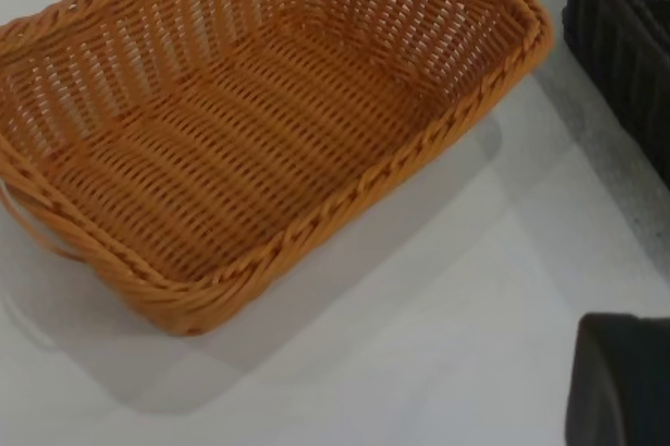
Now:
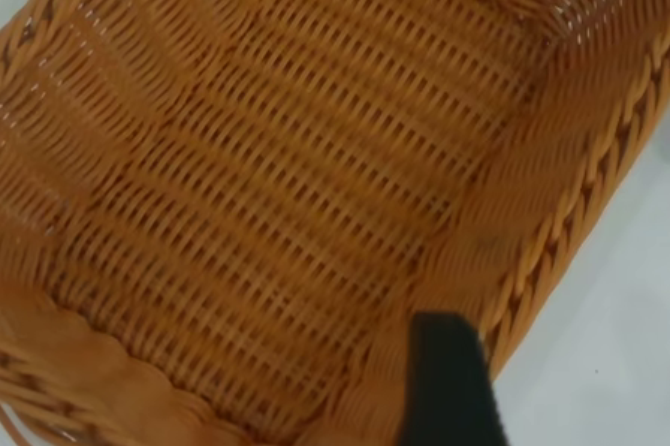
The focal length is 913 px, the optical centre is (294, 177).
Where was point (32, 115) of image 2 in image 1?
[61, 67]
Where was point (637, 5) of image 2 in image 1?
[486, 72]
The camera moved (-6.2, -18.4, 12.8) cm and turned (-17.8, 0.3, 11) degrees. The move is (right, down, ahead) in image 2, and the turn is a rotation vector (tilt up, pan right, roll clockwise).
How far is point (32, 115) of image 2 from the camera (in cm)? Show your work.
Match in image 1: (61, 67)
Lens distortion: small
With the camera's turn undone = (61, 67) rotated by (17.8, -0.3, -11) degrees = (-11, -187)
Disparity in y = -187 − 115 = -302 px
Pixels from centre = -187 − 177 = -364 px
Depth = (focal length × move down − pixels from centre × move ahead) / disparity = (913 × (-18.4) − (-364) × 12.8) / (-302) = (-16799.2 − (-4659.2)) / (-302) = -12140 / (-302) = 40.2 cm
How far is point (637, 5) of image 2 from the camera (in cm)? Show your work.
Match in image 1: (486, 72)
Lens distortion: small
With the camera's turn undone = (486, 72) rotated by (17.8, -0.3, -11) degrees = (444, -274)
Disparity in y = -274 − 5 = -279 px
Pixels from centre = -274 − 177 = -451 px
Depth = (focal length × move down − pixels from centre × move ahead) / disparity = (913 × (-18.4) − (-451) × 12.8) / (-279) = (-16799.2 − (-5772.8)) / (-279) = -11026.4 / (-279) = 39.5 cm
